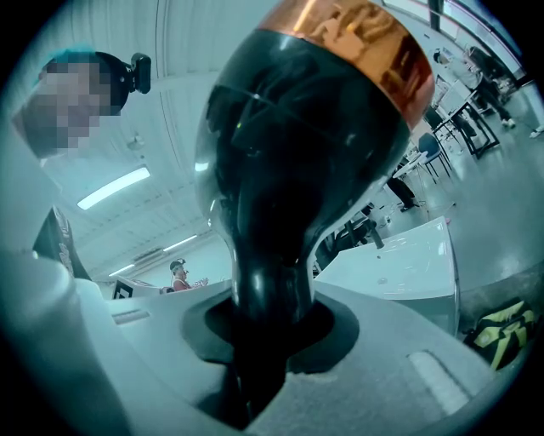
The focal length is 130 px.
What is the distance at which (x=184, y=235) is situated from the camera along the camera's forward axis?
11.510 ft

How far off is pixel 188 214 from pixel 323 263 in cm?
331.7

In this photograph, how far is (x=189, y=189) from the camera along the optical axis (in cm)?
219.9

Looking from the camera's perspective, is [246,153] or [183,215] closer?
[246,153]

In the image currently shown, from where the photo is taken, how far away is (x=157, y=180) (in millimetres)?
1652

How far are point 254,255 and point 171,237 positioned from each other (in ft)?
14.439

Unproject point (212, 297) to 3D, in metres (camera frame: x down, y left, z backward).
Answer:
(0.049, 0.035, -0.063)

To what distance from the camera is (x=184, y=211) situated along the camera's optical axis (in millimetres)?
2891

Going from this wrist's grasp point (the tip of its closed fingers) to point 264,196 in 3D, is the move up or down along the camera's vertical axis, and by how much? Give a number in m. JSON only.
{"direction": "up", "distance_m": 0.061}

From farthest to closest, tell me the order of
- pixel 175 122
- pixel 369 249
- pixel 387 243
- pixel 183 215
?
pixel 183 215, pixel 175 122, pixel 369 249, pixel 387 243

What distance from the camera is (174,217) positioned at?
2800 mm

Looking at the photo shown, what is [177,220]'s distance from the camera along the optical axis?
9.798 ft

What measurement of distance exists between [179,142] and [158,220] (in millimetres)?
2083

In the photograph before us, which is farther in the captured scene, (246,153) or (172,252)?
(172,252)

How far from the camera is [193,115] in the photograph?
1236 mm

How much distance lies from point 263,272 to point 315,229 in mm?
35

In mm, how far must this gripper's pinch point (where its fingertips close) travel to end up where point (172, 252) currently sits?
4835

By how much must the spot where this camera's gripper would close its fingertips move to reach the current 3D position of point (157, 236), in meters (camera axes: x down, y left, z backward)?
(0.593, 3.273, -2.859)

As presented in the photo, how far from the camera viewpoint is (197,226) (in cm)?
371.3

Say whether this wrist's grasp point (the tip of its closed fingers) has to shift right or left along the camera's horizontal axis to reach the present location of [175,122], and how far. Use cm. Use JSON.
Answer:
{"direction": "left", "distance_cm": 116.8}

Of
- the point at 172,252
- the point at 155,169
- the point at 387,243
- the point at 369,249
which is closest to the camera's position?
the point at 387,243

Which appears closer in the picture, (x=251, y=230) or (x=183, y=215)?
(x=251, y=230)

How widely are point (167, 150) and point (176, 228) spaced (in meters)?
2.697

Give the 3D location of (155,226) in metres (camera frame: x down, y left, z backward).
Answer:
(0.328, 2.906, -2.586)

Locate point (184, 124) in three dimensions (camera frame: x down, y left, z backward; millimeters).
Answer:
(-1145, 1113, -1269)

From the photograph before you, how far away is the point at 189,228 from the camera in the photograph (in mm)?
3565

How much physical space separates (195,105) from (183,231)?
3.449 metres
